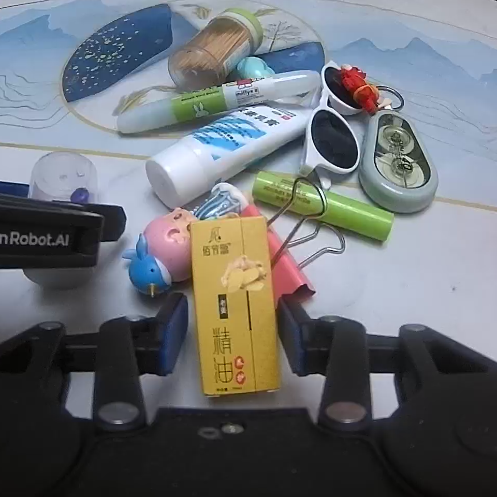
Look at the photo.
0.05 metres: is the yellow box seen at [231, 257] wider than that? No.
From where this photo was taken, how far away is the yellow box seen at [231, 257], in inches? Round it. The camera is 6 inches from the yellow box seen at [231, 257].
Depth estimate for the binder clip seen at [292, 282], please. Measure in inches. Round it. 7 inches.
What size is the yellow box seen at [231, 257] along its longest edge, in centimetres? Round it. Roughly 7 centimetres at its longest.
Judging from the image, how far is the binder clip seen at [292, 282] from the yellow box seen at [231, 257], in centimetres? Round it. It comes to 5 centimetres.
